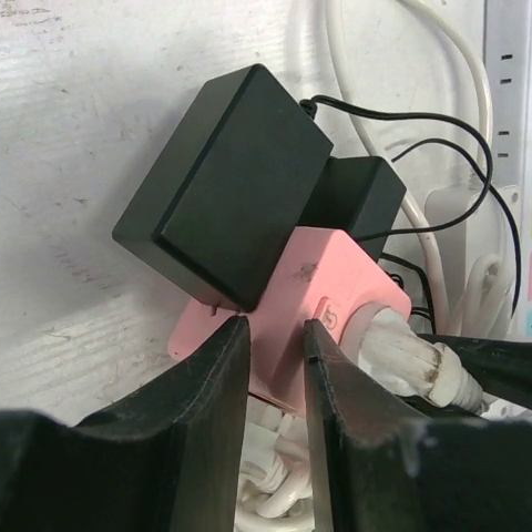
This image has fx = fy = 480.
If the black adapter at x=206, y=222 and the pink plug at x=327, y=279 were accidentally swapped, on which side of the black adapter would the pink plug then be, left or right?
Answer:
left
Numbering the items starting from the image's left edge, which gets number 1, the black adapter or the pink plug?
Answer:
the black adapter
